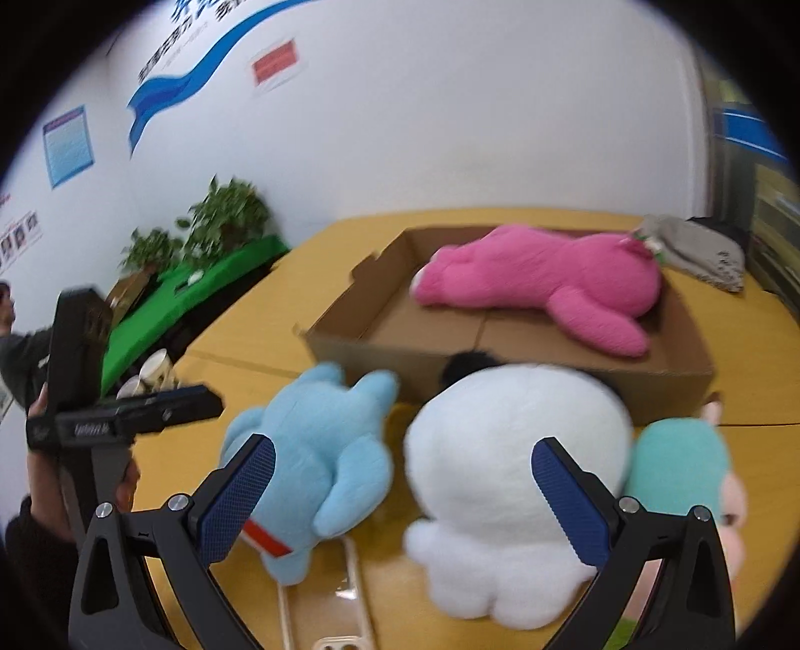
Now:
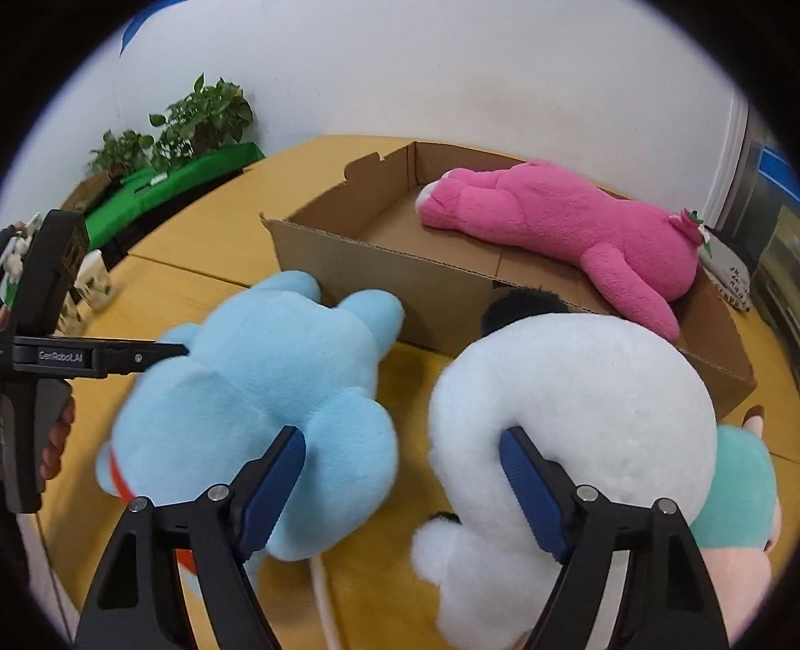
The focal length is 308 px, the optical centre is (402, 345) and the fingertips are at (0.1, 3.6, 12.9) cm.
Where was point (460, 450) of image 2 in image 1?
[417, 472]
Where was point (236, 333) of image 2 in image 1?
[289, 410]
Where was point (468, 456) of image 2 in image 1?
[422, 476]
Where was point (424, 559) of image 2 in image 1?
[413, 547]
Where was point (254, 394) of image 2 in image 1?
[305, 445]
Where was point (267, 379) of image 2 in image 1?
[311, 436]
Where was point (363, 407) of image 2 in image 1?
[369, 447]
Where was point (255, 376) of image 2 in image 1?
[304, 435]
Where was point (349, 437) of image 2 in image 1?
[358, 463]
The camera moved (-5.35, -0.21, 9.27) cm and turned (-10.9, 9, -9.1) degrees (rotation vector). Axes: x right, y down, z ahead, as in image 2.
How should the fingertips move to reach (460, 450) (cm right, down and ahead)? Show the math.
Same point in image 1: (417, 472)
Lens distortion: small
Without the rotation = (417, 472) rotated by (10.9, -9, 9.1) degrees = (354, 406)
Shift in x = 354 - 460 = -106 px
Pixels from centre = 354 - 402 = -48 px
Depth = (focal length * move right - pixels from centre * move ahead) / shift = (308 * (-5.35) - (-48) * 9.27) / (-106) = (-1647.8 - (-444.96)) / (-106) = -1202.84 / (-106) = 11.3 cm
Right of the camera: about 2.3 cm
Down from the camera: about 4.1 cm
Offset = (right, down, depth) - fingertips = (2.3, 4.1, 11.3) - (0.1, 3.6, 12.9) = (2.2, 0.5, -1.6) cm
If I closed now, would that point be between the fingertips? maybe
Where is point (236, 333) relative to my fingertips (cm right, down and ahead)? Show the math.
Same point in image 1: (289, 410)
Lens distortion: too large to triangulate
Depth: about 13.9 cm
Right of the camera: about -8.3 cm
Down from the camera: about -0.6 cm
Offset = (right, down, depth) - fingertips = (-8.3, -0.6, 13.9) - (0.1, 3.6, 12.9) = (-8.4, -4.2, 1.0) cm
If I closed now, would that point be between the fingertips? no
